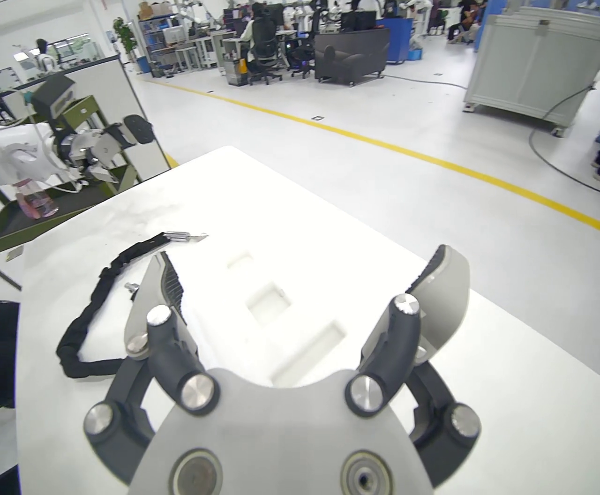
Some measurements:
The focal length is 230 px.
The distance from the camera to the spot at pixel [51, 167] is 38 cm.
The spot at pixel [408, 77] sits 327 cm from the camera.
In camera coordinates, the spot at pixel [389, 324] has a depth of 8 cm.
